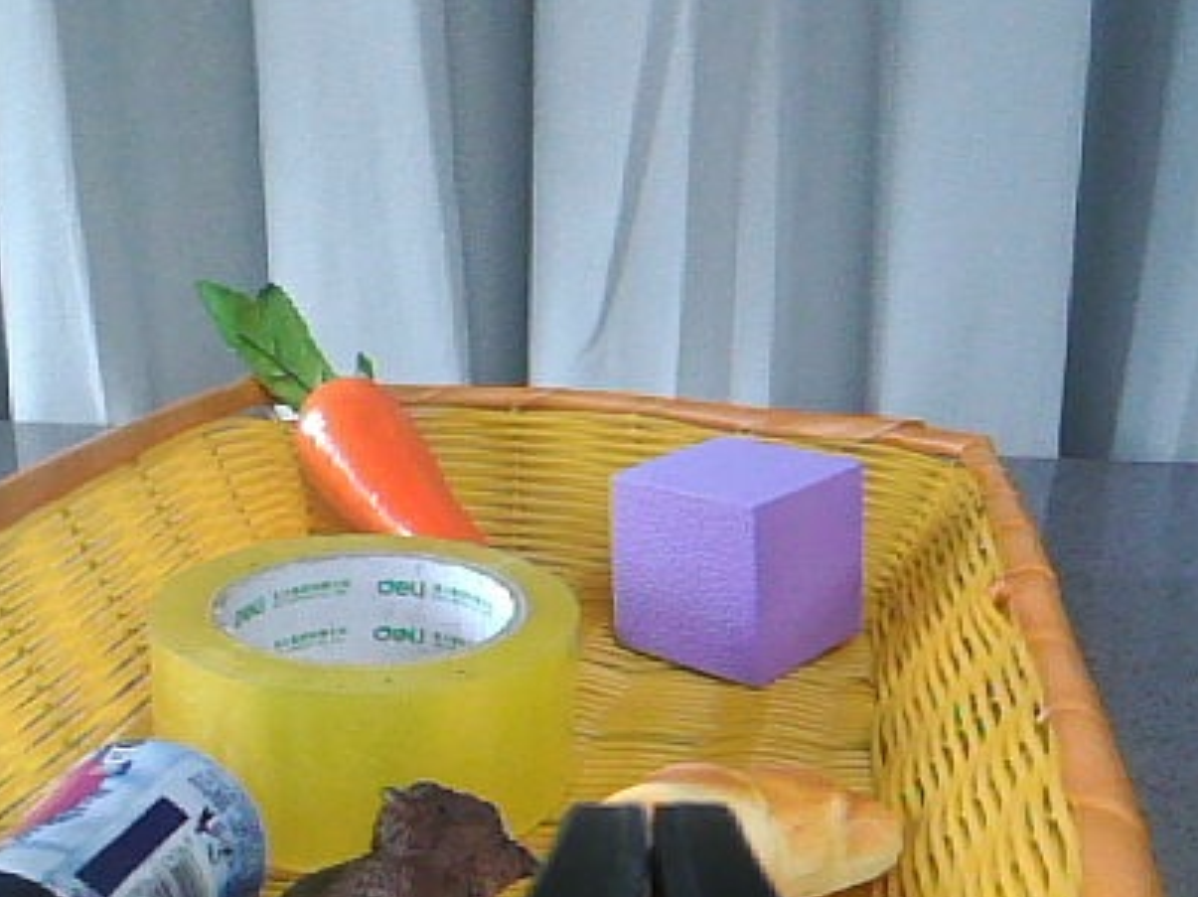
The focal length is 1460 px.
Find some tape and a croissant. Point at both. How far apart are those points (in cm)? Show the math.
Tape: at (341, 669), depth: about 34.2 cm
Croissant: at (823, 838), depth: about 33.5 cm
Difference in the image plane: about 11.8 cm
Depth difference = 34.2 - 33.5 = 0.7 cm
Total distance = sqrt(difference in the image plane^2 + depth difference^2) = sqrt(11.8^2 + 0.7^2) = 11.8 cm
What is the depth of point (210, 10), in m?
0.720
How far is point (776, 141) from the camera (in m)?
0.720
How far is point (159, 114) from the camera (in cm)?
73.5
